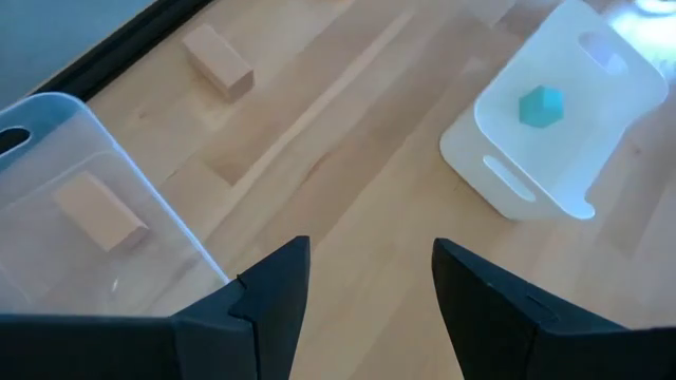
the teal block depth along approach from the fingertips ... 28.0cm
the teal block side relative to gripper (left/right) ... right
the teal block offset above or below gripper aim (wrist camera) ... 2.0cm up
